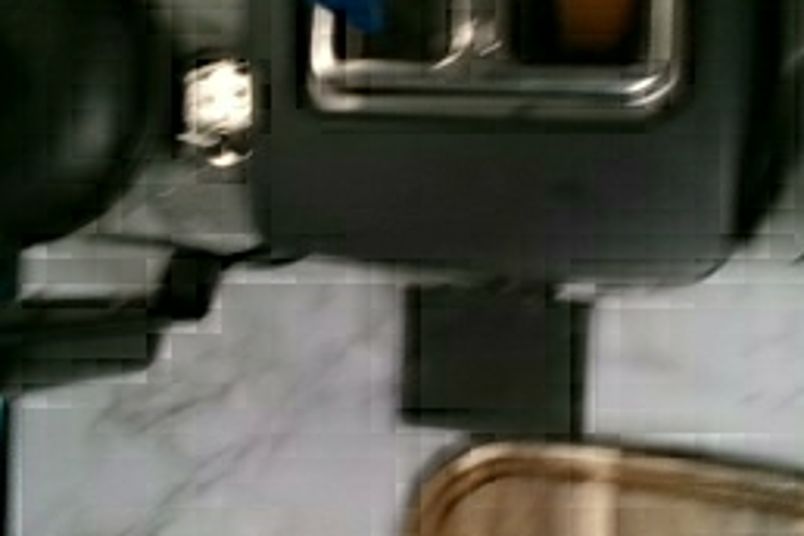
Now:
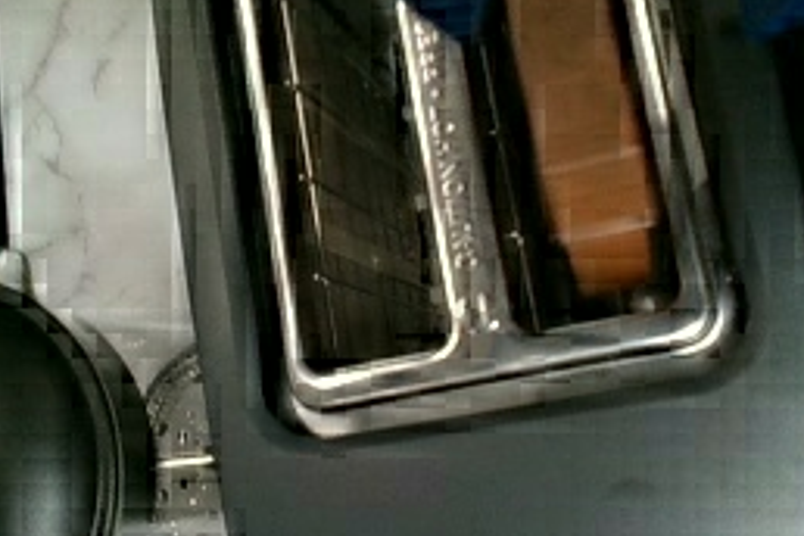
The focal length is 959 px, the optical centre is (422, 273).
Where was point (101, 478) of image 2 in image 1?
[148, 99]
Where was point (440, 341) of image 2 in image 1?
[444, 55]
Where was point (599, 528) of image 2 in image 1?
[533, 218]
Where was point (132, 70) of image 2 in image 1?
out of view
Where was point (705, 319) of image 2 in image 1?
[654, 81]
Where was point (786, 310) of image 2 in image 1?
[718, 82]
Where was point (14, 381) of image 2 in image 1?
[88, 3]
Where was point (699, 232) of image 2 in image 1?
[671, 9]
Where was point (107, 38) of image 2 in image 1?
out of view
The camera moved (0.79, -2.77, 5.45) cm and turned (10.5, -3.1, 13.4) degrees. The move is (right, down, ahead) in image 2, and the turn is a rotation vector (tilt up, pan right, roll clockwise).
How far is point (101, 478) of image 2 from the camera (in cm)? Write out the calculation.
In image 1: (148, 99)
Lens distortion: small
Without the rotation = (148, 99) rotated by (-10.5, 3.1, -13.4) degrees = (194, 337)
Shift in y = 337 − 478 = -141 px
Pixels from centre = 337 − 273 = 64 px
Depth = (focal length × move down − pixels from centre × move ahead) / shift = (959 × (-2.77) − 64 × 5.45) / (-141) = (-2656.43 − 348.8) / (-141) = -3005.23 / (-141) = 21.3 cm
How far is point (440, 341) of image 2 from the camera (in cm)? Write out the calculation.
In image 1: (444, 55)
Lens distortion: small
Without the rotation = (444, 55) rotated by (-10.5, 3.1, -13.4) degrees = (465, 228)
Shift in y = 228 − 341 = -113 px
Pixels from centre = 228 − 273 = -45 px
Depth = (focal length × move down − pixels from centre × move ahead) / shift = (959 × (-2.77) − (-45) × 5.45) / (-113) = (-2656.43 − (-245.25)) / (-113) = -2411.18 / (-113) = 21.3 cm
